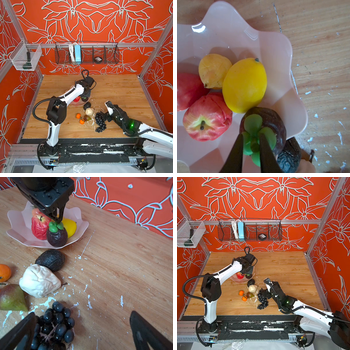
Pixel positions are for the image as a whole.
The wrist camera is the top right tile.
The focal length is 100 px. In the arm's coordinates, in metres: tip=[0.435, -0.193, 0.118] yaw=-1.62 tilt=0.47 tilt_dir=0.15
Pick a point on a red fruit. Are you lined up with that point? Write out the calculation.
Red fruit: pixel (179, 91)
Spot straight below the gripper: (249, 138)
Gap right in the picture ≈ -0.109 m
Gap up in the picture ≈ 0.041 m
Picture right, in the arm's axes = (cos(yaw), sin(yaw)) = (cos(-1.62), sin(-1.62)) = (-0.049, -0.999)
Picture up, in the arm's axes = (-sin(yaw), cos(yaw)) = (0.999, -0.049)
Move = gap right · picture right + gap up · picture up = -0.109 · (-0.049, -0.999) + 0.041 · (0.999, -0.049) = (0.046, 0.107) m
Target = tip + move = (0.435, -0.193) + (0.046, 0.107) = (0.481, -0.086) m
Distance to move = √(0.046² + 0.107²) = 0.116 m
Lined up (within 0.02 m)? 0.116 ≥ 0.02, so no
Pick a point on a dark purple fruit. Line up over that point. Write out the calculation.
Dark purple fruit: pixel (277, 127)
Spot straight below the gripper: (249, 138)
Gap right in the picture ≈ 0.029 m
Gap up in the picture ≈ 0.007 m
Picture right, in the arm's axes = (cos(yaw), sin(yaw)) = (cos(-1.62), sin(-1.62)) = (-0.049, -0.999)
Picture up, in the arm's axes = (-sin(yaw), cos(yaw)) = (0.999, -0.049)
Move = gap right · picture right + gap up · picture up = 0.029 · (-0.049, -0.999) + 0.007 · (0.999, -0.049) = (0.006, -0.029) m
Target = tip + move = (0.435, -0.193) + (0.006, -0.029) = (0.441, -0.222) m
Distance to move = √(0.006² + (-0.029)²) = 0.030 m
Already lined up (within 0.02 m)? 0.030 ≥ 0.02, so no
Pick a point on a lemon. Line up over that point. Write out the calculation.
Lemon: pixel (244, 85)
Spot straight below the gripper: (249, 138)
Gap right in the picture ≈ -0.008 m
Gap up in the picture ≈ 0.049 m
Picture right, in the arm's axes = (cos(yaw), sin(yaw)) = (cos(-1.62), sin(-1.62)) = (-0.049, -0.999)
Picture up, in the arm's axes = (-sin(yaw), cos(yaw)) = (0.999, -0.049)
Move = gap right · picture right + gap up · picture up = -0.008 · (-0.049, -0.999) + 0.049 · (0.999, -0.049) = (0.049, 0.006) m
Target = tip + move = (0.435, -0.193) + (0.049, 0.006) = (0.484, -0.187) m
Distance to move = √(0.049² + 0.006²) = 0.049 m
Already lined up (within 0.02 m)? 0.049 ≥ 0.02, so no
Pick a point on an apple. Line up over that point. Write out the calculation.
Apple: pixel (207, 118)
Spot straight below the gripper: (249, 138)
Gap right in the picture ≈ -0.060 m
Gap up in the picture ≈ 0.007 m
Picture right, in the arm's axes = (cos(yaw), sin(yaw)) = (cos(-1.62), sin(-1.62)) = (-0.049, -0.999)
Picture up, in the arm's axes = (-sin(yaw), cos(yaw)) = (0.999, -0.049)
Move = gap right · picture right + gap up · picture up = -0.060 · (-0.049, -0.999) + 0.007 · (0.999, -0.049) = (0.010, 0.060) m
Target = tip + move = (0.435, -0.193) + (0.010, 0.060) = (0.445, -0.133) m
Distance to move = √(0.010² + 0.060²) = 0.061 m
Already lined up (within 0.02 m)? 0.061 ≥ 0.02, so no
